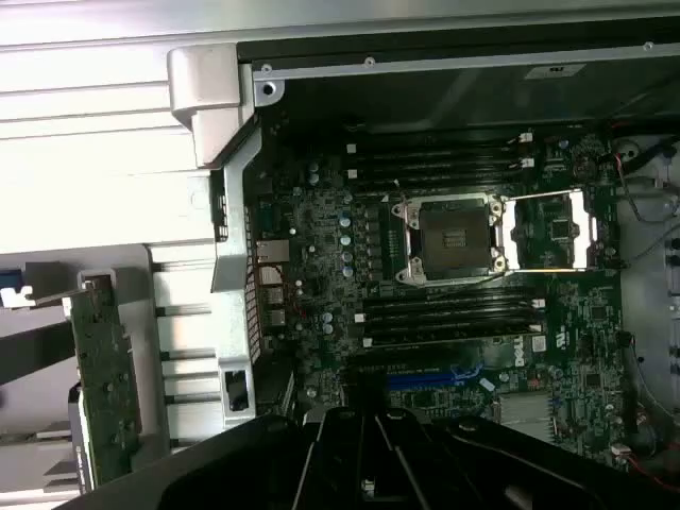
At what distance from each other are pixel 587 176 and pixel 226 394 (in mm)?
335

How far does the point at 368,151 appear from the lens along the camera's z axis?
34.5 cm

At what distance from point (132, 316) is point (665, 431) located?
0.481m

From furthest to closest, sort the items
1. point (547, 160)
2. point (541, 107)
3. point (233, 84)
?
point (547, 160) → point (541, 107) → point (233, 84)

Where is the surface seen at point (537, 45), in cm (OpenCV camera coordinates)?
(10.0, -10.8, 20.8)

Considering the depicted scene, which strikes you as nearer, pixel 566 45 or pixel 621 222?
pixel 566 45

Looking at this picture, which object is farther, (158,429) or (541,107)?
(158,429)

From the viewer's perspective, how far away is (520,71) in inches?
9.39

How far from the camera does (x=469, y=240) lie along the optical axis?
352 mm

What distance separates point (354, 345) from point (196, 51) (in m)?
0.247

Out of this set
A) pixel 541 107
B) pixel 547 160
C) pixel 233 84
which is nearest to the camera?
pixel 233 84

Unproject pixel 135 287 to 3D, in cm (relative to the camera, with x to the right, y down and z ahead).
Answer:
(-17.3, 2.3, 35.4)

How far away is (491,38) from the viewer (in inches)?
8.04

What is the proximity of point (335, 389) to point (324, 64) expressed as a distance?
0.257 meters

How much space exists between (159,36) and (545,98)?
0.320 meters

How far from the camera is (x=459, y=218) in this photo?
35.2cm

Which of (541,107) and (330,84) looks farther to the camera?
(541,107)

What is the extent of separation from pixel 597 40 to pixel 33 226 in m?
0.439

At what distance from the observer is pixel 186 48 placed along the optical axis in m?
0.201

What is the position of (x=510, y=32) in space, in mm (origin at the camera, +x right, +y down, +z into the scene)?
(85, -113, 205)

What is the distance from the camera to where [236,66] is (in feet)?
0.652

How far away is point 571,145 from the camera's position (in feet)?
1.163

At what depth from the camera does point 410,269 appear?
1.152ft
